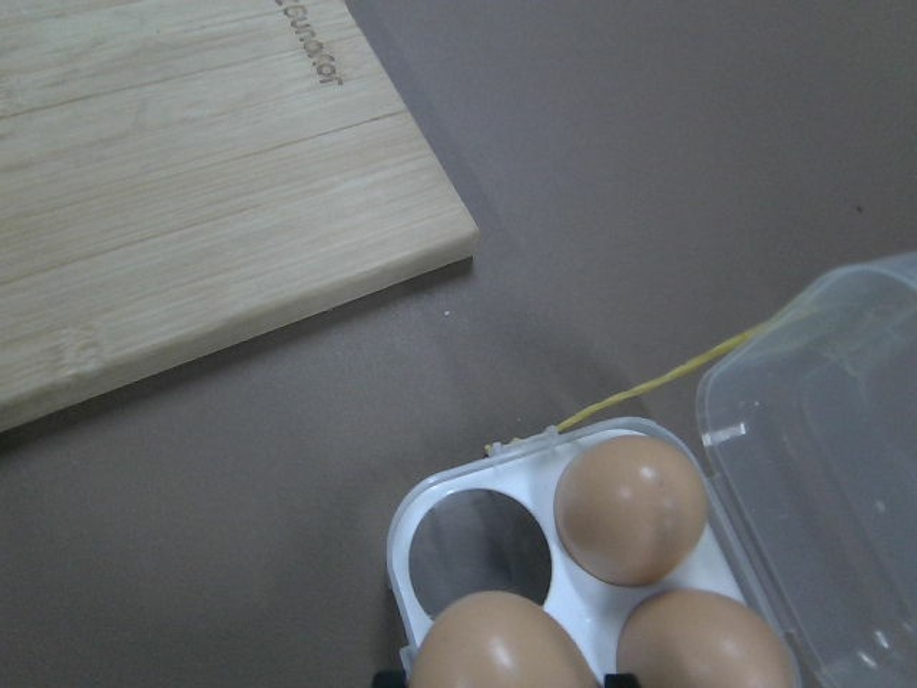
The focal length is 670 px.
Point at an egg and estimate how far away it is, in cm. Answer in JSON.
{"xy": [628, 498], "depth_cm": 18.0}
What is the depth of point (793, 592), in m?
0.193
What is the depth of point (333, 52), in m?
0.281
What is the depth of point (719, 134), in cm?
32.5
